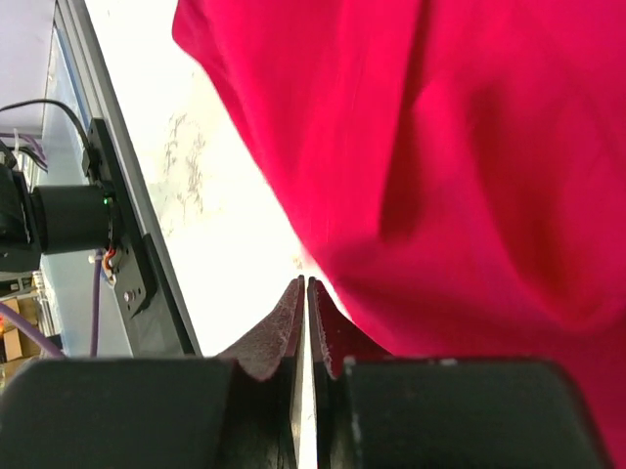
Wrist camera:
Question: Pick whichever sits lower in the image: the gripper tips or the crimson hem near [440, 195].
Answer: The gripper tips.

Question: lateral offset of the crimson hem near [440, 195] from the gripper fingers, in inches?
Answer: Right by 1.7 in.

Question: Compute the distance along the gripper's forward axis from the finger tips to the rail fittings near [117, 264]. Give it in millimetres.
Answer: 139 mm.

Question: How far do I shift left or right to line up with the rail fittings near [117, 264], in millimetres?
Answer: Left by 185 mm.

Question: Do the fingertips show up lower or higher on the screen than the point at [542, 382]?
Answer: Higher.

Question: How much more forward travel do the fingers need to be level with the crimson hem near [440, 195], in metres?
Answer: 0.009 m.

